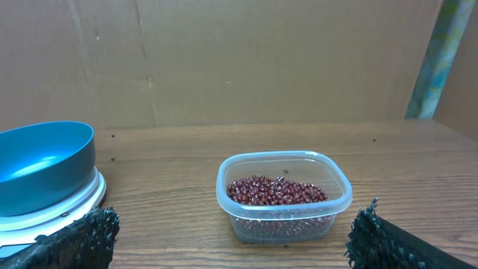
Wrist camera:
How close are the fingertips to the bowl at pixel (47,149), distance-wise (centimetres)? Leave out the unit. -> 43.1
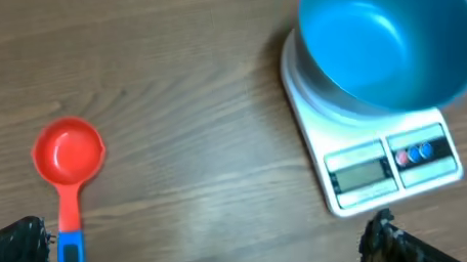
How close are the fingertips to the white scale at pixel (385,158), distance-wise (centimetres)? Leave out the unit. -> 30.7
